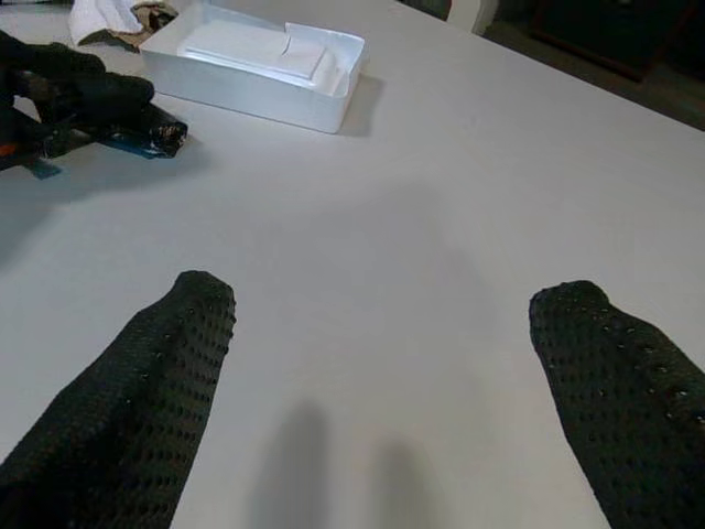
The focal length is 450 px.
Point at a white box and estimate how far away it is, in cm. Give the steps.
Location: (224, 85)
Endpoints: (149, 38), (353, 87)
Size in pixels = sqrt((353 - 149)**2 + (87 - 38)**2) = 210 px
Actual size ~ 15.2 cm
Distance = focal length * actual size / size in pixels = 450 * 15.2 / 210 = 32.6 cm
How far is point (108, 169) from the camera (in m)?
0.260
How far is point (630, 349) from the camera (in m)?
0.069
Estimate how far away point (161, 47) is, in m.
0.314
